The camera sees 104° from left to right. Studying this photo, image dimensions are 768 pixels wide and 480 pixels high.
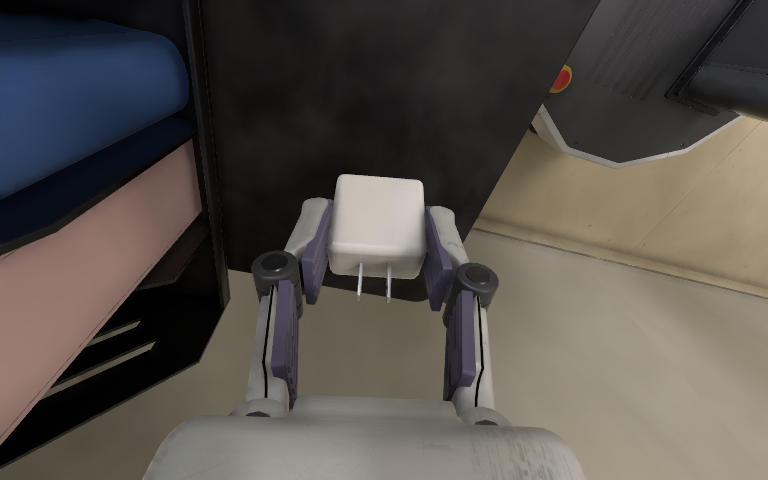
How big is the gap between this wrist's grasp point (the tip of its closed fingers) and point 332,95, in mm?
88

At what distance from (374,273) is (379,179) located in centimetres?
4.6

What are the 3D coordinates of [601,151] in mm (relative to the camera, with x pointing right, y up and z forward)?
(480, 195, 660)

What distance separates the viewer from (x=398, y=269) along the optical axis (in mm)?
138

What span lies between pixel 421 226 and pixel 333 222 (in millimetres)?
39

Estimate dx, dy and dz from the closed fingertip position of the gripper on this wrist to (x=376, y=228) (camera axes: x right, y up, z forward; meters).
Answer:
(0.000, 0.005, -0.004)

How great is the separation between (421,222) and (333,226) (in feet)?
0.130

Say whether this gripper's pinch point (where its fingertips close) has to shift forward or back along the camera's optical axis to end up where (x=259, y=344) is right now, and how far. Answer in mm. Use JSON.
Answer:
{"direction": "back", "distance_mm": 52}

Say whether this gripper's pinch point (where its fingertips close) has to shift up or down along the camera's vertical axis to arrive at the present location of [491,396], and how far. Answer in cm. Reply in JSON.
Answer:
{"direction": "down", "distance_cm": 4.1}

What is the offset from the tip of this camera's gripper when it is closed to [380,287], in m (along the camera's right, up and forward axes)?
(0.000, -0.041, 0.120)

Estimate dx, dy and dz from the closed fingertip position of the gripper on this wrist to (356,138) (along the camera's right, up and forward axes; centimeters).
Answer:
(-1.3, 6.1, 4.3)

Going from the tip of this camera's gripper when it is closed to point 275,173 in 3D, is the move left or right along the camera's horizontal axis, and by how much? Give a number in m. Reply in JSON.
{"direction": "left", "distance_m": 0.066}

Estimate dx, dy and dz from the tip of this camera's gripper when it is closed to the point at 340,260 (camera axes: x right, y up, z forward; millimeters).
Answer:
(-16, -9, -3)

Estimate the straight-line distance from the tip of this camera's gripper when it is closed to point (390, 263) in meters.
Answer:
0.012

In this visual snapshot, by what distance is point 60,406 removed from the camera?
17.0cm

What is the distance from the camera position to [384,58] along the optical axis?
0.155 metres

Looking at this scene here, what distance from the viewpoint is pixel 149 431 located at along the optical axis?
0.353 metres

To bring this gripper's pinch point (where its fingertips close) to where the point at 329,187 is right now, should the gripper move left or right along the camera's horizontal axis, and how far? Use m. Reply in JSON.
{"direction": "left", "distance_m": 0.033}

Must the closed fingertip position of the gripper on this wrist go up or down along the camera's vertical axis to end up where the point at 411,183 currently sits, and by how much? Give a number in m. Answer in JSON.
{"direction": "up", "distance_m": 0.028}

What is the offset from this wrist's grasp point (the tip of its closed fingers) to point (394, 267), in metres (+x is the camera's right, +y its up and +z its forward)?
(0.008, -0.012, 0.000)
